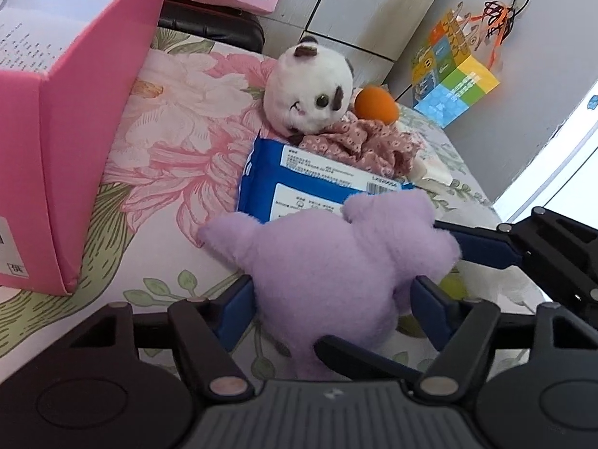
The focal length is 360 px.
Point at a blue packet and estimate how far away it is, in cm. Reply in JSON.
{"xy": [283, 180], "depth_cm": 22.0}
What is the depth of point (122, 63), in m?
0.160
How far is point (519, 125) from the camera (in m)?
0.687
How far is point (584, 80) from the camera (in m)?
0.547
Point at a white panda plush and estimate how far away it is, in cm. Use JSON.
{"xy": [309, 84], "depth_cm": 25.3}
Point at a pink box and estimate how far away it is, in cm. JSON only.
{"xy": [51, 4], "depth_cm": 23.0}
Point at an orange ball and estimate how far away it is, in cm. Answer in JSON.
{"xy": [374, 102], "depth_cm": 35.4}
